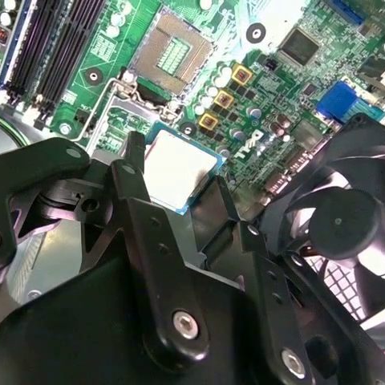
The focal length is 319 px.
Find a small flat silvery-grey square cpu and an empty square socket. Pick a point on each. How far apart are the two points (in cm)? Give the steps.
Small flat silvery-grey square cpu: at (182, 163), depth ~ 14.9 cm
Empty square socket: at (173, 51), depth ~ 20.0 cm
Difference across the image ~ 7.5 cm
Depth difference = 20.0 - 14.9 = 5.1 cm
Distance = sqrt(difference across the image**2 + depth difference**2) = sqrt(7.5**2 + 5.1**2) = 9.1 cm
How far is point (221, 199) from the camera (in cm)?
13.7
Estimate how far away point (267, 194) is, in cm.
26.0
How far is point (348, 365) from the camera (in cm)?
8.5
